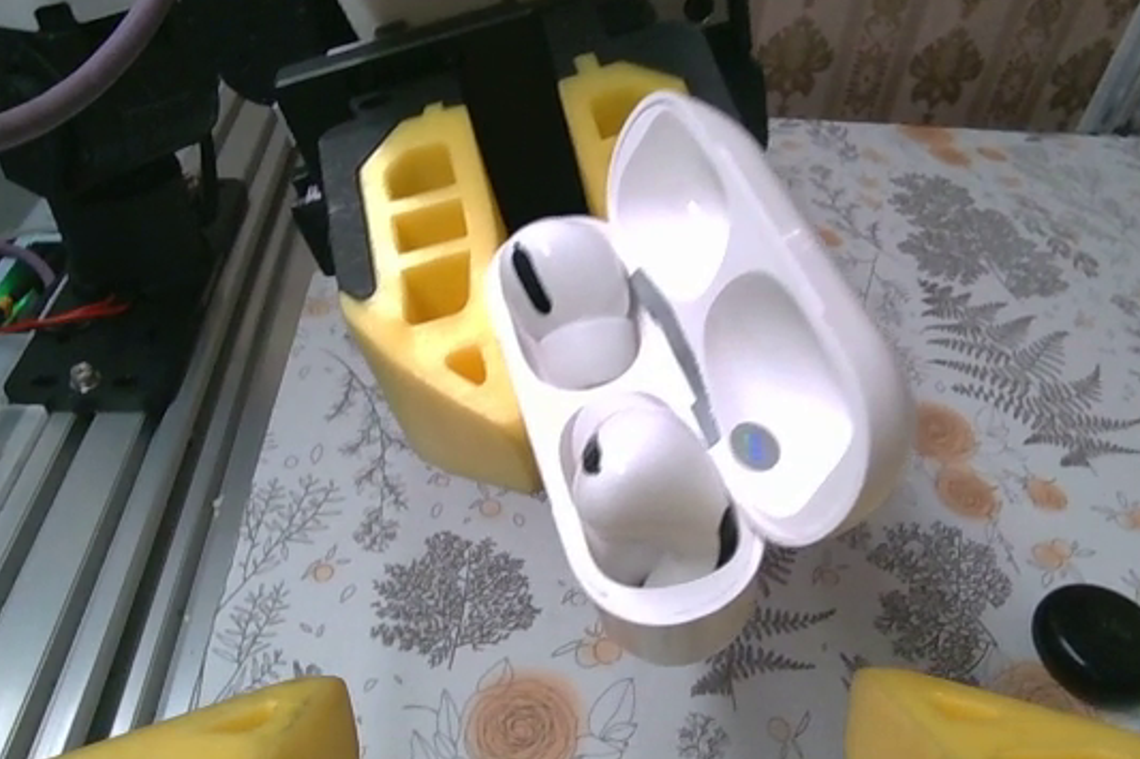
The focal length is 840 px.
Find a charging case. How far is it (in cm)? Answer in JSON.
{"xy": [764, 351], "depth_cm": 9.0}
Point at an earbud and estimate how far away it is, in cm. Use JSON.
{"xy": [565, 283], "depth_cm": 10.1}
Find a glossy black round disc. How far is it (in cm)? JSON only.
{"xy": [1102, 646], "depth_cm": 30.7}
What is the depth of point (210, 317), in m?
0.432
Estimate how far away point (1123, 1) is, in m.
0.721
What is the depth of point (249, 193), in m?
0.525
